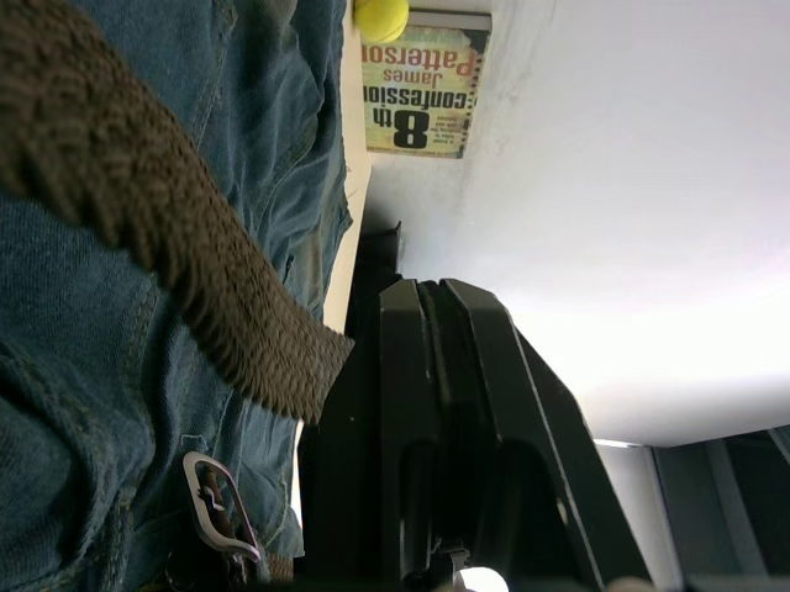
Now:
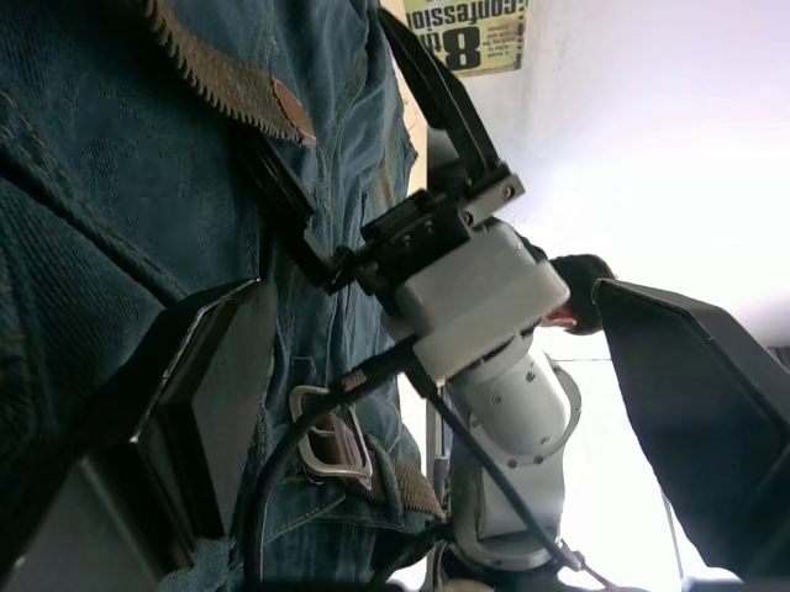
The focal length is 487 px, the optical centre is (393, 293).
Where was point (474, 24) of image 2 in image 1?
[425, 110]
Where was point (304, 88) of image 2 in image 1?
[244, 144]
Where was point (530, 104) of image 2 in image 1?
[466, 192]
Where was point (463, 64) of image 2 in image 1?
[410, 143]
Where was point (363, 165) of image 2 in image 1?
[294, 228]
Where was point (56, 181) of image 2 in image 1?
on the gripper
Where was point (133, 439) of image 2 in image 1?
on the gripper
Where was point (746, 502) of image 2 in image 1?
on the gripper
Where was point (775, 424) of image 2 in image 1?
on the gripper
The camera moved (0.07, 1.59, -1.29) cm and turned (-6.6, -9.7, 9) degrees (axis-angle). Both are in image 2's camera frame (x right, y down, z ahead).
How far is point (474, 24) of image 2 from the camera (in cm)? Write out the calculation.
Match in image 1: (425, 110)
Lens distortion: small
With the camera's turn undone = (425, 110) rotated by (6.6, 9.7, -9) degrees = (477, 28)
Shift in y = 28 - 24 = 4 px, too small to triangulate
Depth by eye ~ 69.7 cm
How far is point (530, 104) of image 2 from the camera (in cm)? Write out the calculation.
Match in image 1: (466, 192)
Lens distortion: small
With the camera's turn undone = (466, 192) rotated by (6.6, 9.7, -9) degrees = (534, 109)
Shift in y = 109 - 104 = 5 px, too small to triangulate
Depth by eye ~ 88.2 cm
